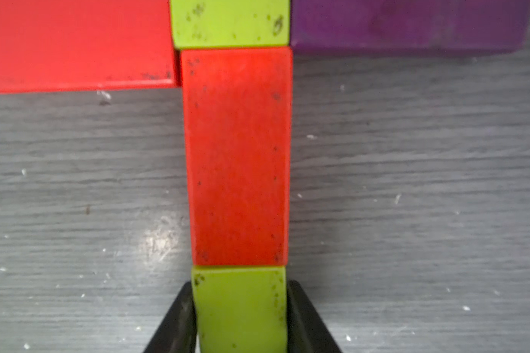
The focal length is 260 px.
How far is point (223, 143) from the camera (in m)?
0.066
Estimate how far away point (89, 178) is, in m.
0.088
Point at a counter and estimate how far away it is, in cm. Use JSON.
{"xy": [50, 193], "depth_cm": 9.0}
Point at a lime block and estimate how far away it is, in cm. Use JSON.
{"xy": [238, 296], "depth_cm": 7.5}
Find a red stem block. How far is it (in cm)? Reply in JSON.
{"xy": [236, 155], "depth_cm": 6.7}
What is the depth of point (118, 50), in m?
0.066
